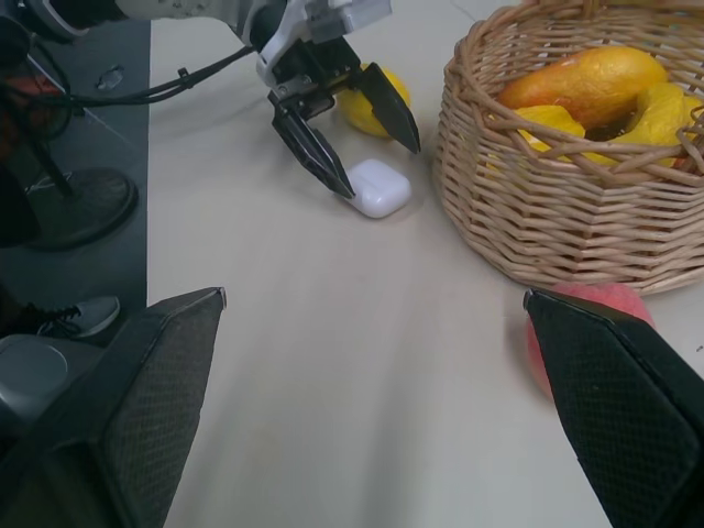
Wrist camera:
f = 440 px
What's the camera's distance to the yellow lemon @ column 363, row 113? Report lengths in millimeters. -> Around 353 mm
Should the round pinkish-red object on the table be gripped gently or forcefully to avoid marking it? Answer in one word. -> Gently
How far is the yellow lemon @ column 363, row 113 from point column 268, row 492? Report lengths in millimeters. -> Around 279 mm
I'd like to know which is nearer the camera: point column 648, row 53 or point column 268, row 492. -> Point column 268, row 492
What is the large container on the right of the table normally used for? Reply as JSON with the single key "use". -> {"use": "holding or carrying things such as fruit"}
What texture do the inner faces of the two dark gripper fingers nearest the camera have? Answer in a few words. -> Fine mesh-like texture
